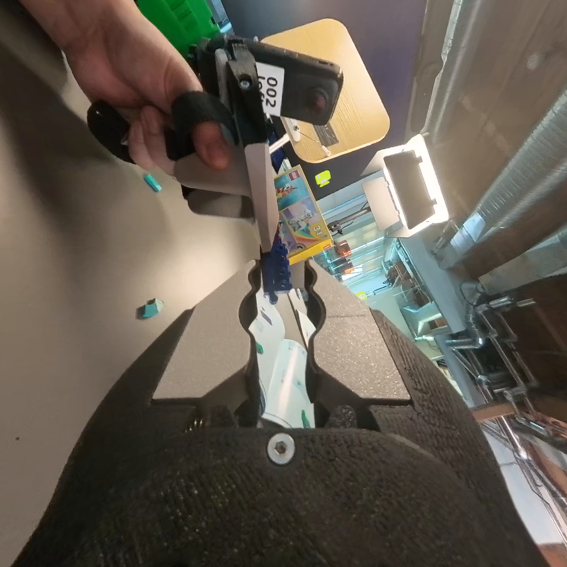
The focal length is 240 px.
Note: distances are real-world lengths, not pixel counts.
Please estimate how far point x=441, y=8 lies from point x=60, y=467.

2.04 metres

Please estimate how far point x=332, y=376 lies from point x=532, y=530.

8.24 metres

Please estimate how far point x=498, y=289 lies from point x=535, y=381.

1.78 metres

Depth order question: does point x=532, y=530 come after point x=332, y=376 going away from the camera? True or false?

True

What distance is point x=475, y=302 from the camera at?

4.10 metres

